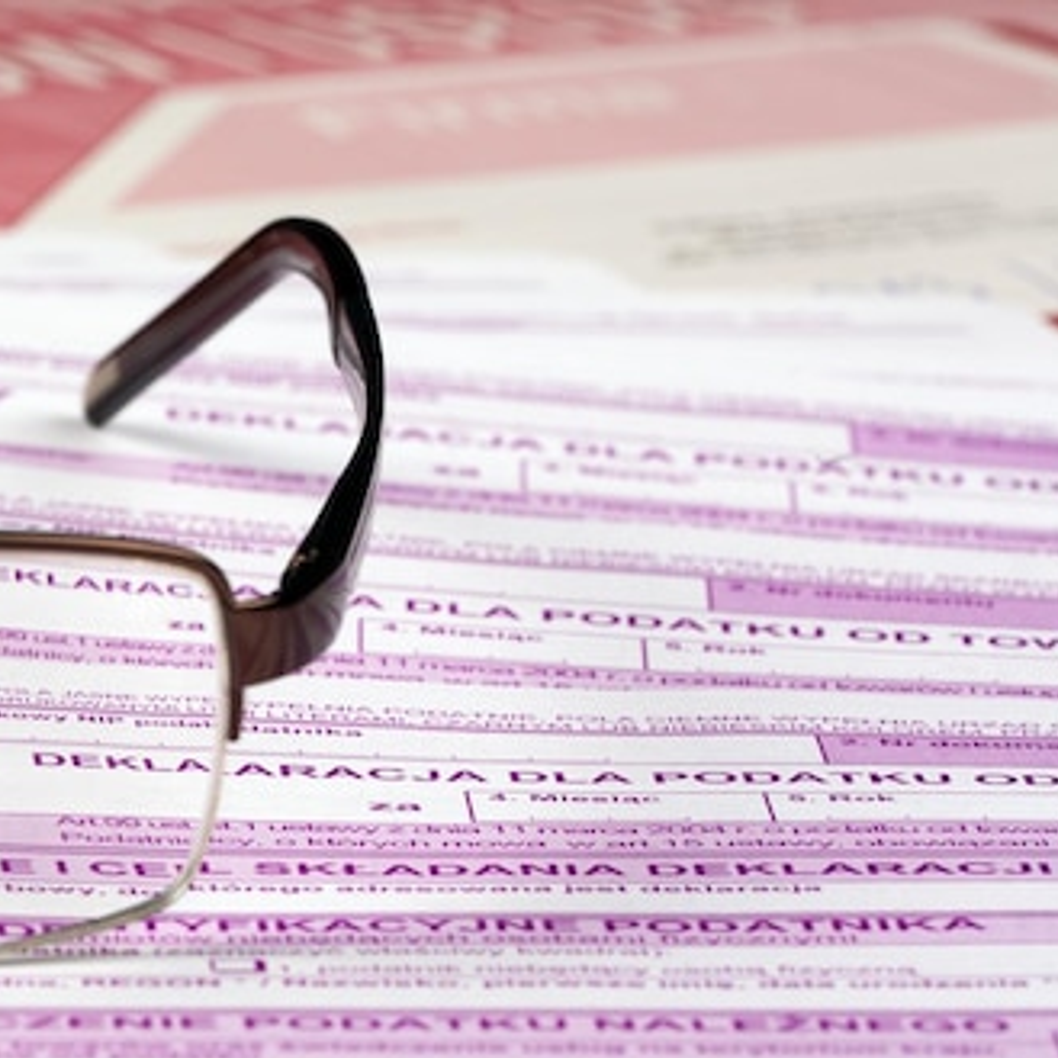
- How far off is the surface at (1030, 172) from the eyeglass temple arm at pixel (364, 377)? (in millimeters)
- Estimated: 113mm.
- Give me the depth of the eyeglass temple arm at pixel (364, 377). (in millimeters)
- Looks like 303mm.
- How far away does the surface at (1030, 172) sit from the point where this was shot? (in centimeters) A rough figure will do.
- Maybe 39cm.
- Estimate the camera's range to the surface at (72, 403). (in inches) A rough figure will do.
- Roughly 13in.
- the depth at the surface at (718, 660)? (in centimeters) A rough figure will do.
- The depth is 30cm.
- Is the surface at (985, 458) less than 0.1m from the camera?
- no
